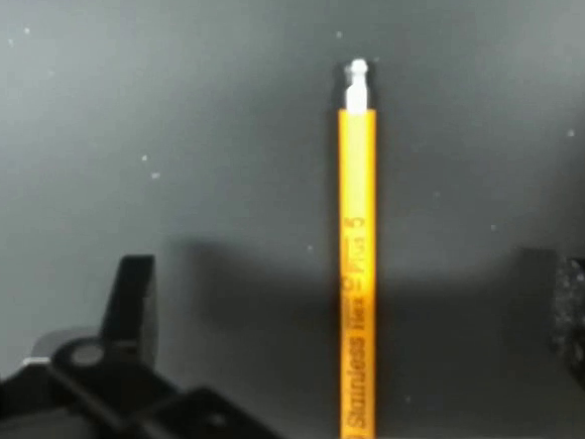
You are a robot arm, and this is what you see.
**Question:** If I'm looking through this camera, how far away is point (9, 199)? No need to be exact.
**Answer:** ~18 cm

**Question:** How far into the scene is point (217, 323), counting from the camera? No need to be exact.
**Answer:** ~18 cm

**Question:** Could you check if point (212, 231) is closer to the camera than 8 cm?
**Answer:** No

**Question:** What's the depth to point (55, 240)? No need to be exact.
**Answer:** ~18 cm

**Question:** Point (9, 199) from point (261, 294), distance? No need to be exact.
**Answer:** ~7 cm

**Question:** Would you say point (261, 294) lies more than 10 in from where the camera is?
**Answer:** No

